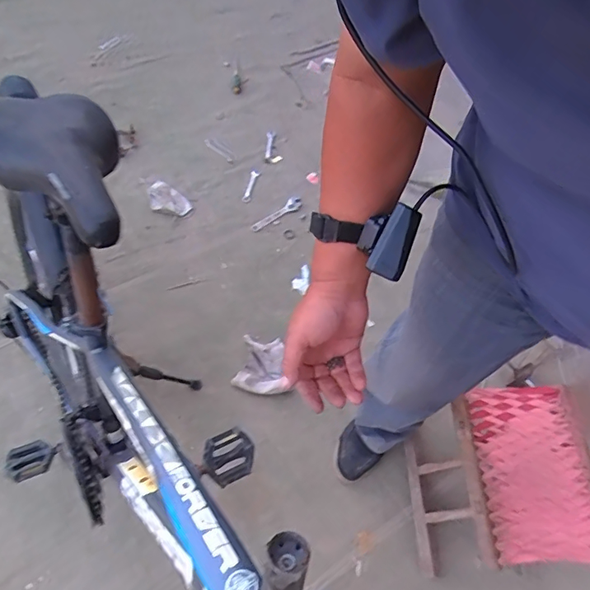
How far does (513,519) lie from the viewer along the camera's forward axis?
30.45 inches

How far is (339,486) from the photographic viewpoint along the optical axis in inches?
41.47

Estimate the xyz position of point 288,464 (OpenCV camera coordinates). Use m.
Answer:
(-0.014, 0.379, 1.049)

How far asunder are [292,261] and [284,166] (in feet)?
1.17

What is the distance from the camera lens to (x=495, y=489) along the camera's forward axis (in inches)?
31.05

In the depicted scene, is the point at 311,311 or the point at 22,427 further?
the point at 22,427

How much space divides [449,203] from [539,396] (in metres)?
0.55

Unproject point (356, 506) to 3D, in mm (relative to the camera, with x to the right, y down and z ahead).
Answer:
(136, 470, 1041)

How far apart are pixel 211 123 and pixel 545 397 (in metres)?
1.25

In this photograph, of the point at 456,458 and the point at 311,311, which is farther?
the point at 456,458

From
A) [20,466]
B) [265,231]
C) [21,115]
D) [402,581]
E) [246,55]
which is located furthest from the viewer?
[246,55]

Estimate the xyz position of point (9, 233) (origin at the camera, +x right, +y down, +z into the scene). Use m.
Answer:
(-0.820, -0.176, 1.346)

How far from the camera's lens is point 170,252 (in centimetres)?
133.8

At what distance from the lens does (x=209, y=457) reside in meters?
0.72

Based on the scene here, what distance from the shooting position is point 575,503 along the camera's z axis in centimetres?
80.6

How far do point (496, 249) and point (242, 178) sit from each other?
1125 millimetres

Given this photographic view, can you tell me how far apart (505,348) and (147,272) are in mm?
997

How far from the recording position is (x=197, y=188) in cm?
143.1

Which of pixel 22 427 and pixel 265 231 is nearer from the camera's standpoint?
pixel 22 427

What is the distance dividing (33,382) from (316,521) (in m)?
0.76

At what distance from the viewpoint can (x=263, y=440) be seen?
104.6 cm

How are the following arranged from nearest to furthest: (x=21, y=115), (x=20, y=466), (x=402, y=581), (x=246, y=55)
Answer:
(x=21, y=115) < (x=20, y=466) < (x=402, y=581) < (x=246, y=55)

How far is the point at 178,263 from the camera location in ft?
4.37
